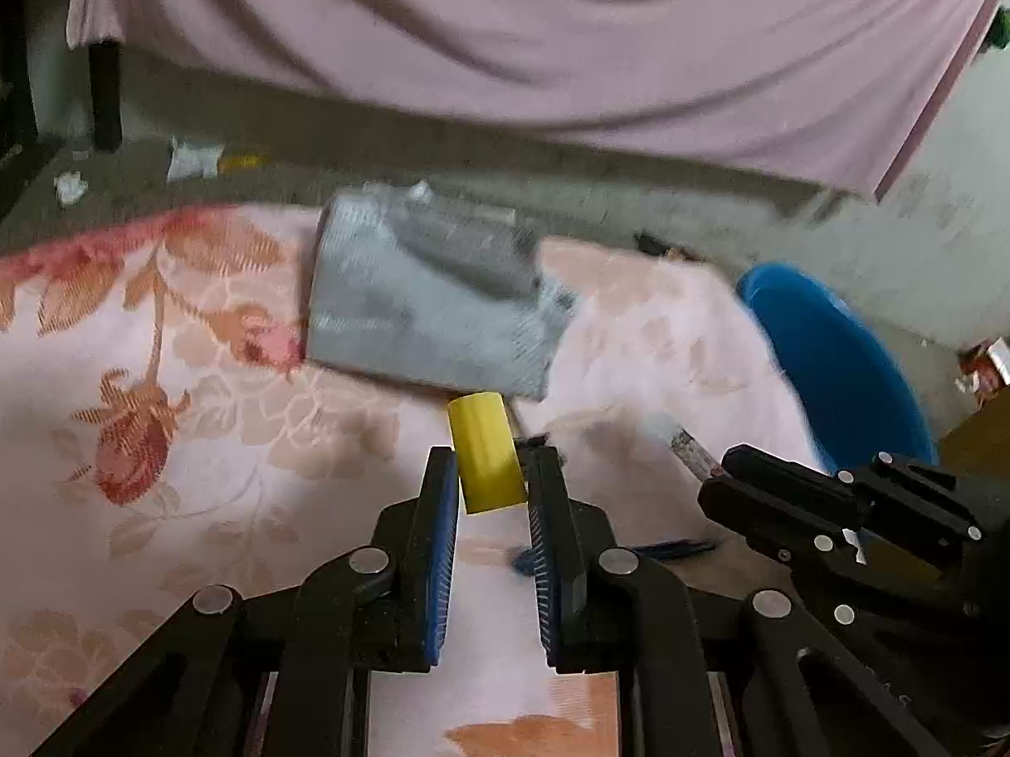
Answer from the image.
Judging by true size rather than image size, which is smaller: the yellow block @ column 483, row 451 or the crumpled grey face mask?
the yellow block

To reach the crumpled grey face mask, does the floral pink cloth @ column 70, row 464 need to go left or right, judging by the image?
right

In this image, would the floral pink cloth @ column 70, row 464 be right or left of the yellow block @ column 483, row 451?
left

If you start at the floral pink cloth @ column 70, row 464 and move toward the crumpled grey face mask in the picture, do you go down or up?
up

would the floral pink cloth @ column 70, row 464 travel farther from the camera or closer to it on its way to the crumpled grey face mask?
farther

What vertical direction in the picture is the crumpled grey face mask from the yellow block @ column 483, row 451, up or down?
up

